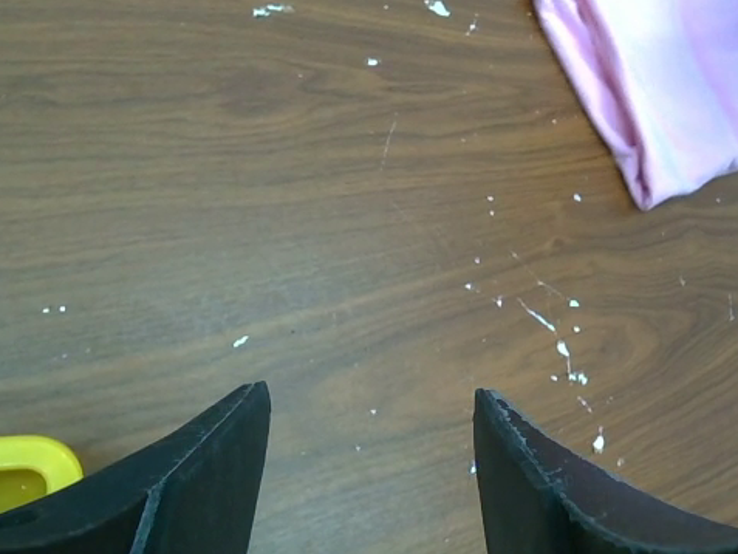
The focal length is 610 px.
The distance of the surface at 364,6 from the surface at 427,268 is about 7.1 inches.
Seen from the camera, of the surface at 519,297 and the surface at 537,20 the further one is the surface at 537,20.
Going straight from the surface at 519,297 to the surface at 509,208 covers 2.5 inches.
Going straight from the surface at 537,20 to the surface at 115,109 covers 12.9 inches.
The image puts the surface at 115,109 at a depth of 12.9 inches.
